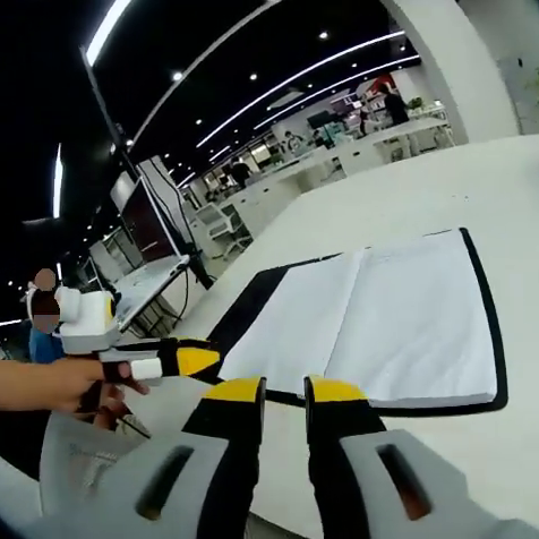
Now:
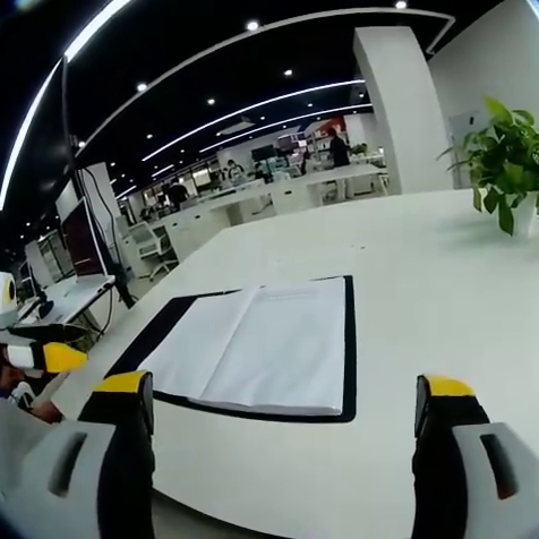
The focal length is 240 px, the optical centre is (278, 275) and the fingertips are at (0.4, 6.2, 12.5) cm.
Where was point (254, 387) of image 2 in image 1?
[389, 376]
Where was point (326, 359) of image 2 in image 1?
[471, 329]
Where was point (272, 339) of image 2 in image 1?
[399, 308]
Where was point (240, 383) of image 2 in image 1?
[369, 371]
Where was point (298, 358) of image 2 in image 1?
[438, 332]
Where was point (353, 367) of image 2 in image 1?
[498, 337]
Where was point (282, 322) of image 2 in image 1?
[406, 286]
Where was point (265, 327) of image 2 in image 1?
[386, 294]
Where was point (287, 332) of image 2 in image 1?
[415, 298]
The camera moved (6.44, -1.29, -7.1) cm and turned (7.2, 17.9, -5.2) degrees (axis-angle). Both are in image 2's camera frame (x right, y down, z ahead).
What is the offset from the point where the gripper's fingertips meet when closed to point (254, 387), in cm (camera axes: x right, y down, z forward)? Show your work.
Same point in image 1: (389, 376)
Lens distortion: too large to triangulate
Depth by eye ≈ 28.1 cm
Right of the camera ≈ -3.2 cm
Down from the camera ≈ 14.3 cm
From the fingertips = (right, down, depth) − fingertips = (-3.2, 14.3, 28.1) − (0.4, 6.2, 12.5) = (-3.6, 8.1, 15.6) cm
If I closed now, would that point be between the fingertips? no
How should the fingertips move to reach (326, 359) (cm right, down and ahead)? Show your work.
Same point in image 1: (471, 329)
Lens distortion: too large to triangulate
Depth by eye ≈ 29.4 cm
Right of the camera ≈ 6.2 cm
Down from the camera ≈ 10.9 cm
From the fingertips = (right, down, depth) − fingertips = (6.2, 10.9, 29.4) − (0.4, 6.2, 12.5) = (5.8, 4.7, 16.9) cm
If I closed now, would that point be between the fingertips? no
